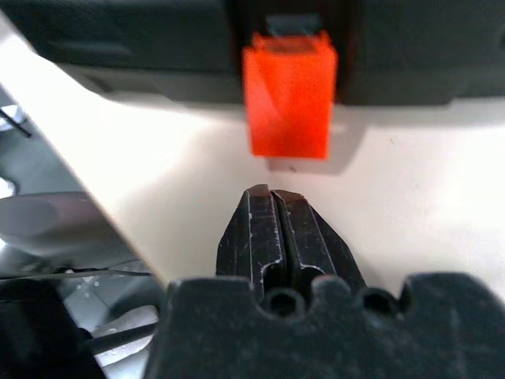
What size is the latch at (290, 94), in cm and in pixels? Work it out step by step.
Actual span ≈ 3.4 cm
Edge pixels: (290, 36), (290, 157)
Span in the image = 157 − 36 = 121 px
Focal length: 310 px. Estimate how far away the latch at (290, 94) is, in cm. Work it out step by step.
Depth = focal length × actual span ÷ span in the image = 310 × 3.4 ÷ 121 = 8.7 cm
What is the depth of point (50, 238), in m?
0.350
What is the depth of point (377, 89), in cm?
9.9
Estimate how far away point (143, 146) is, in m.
0.143
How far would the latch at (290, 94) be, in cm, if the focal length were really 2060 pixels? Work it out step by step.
Depth = focal length × actual span ÷ span in the image = 2060 × 3.4 ÷ 121 = 57.9 cm
